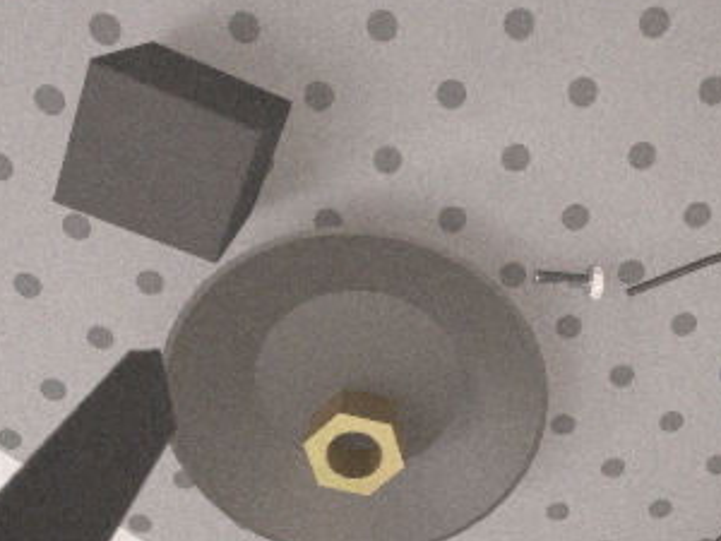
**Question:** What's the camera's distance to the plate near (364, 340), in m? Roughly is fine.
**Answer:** 0.31 meters.

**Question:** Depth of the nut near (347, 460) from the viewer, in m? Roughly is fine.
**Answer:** Looks like 0.33 meters.

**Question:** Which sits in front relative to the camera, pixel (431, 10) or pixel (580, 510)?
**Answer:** Pixel (431, 10) is in front.

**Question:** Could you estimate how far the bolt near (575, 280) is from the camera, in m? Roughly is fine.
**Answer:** Estimated at 0.29 meters.

